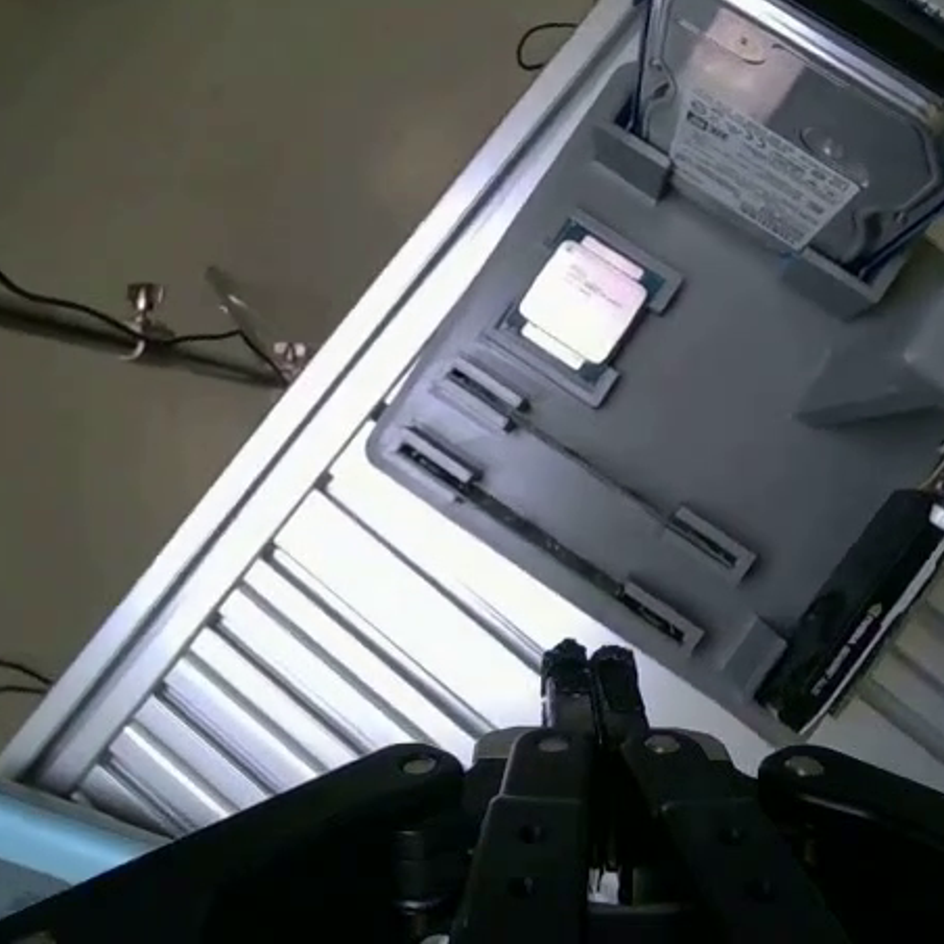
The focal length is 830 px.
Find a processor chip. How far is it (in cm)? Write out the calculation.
Location: (581, 301)
Endpoints: (537, 276), (623, 335)
Span in pixels = √((623 - 537)² + (335 - 276)²) = 104 px
Physical span ≈ 4.2 cm
Distance = focal length · physical span / span in pixels = 830 · 4.2 / 104 = 33.5 cm
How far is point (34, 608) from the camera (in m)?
1.34
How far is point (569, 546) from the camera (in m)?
0.34
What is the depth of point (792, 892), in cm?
7.4
